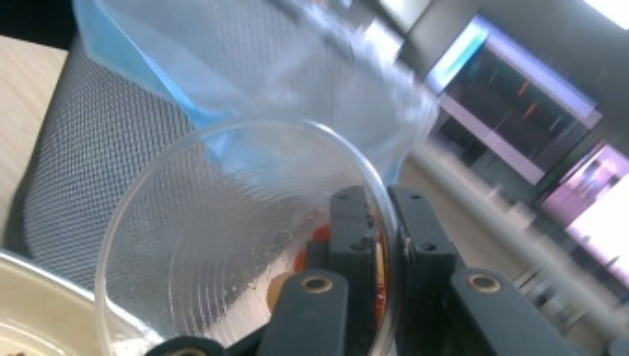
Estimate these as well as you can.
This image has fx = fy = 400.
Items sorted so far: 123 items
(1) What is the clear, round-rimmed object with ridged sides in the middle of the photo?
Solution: It is a transparent plastic cup.
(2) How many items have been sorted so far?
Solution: 123 items
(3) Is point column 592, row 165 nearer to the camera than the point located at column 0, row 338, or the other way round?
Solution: The point located at column 0, row 338
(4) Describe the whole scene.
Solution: A black gripper reaches toward a clear plastic cup that has some reddish and tan items in or behind it. Translucent bluish plastic and a grey mesh surface lie beyond the cup, with part of a cream dish at the lower left. The background is tilted and blurry, with lit screens at the upper right.
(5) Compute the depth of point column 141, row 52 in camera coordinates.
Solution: 0.17 m
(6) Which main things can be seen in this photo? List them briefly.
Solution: Clear plastic cup, black gripper fingers, translucent bluish plastic, grey mesh surface, cream dish, screens
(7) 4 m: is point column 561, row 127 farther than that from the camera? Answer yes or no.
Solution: No
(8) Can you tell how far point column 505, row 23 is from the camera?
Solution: 2.33 m
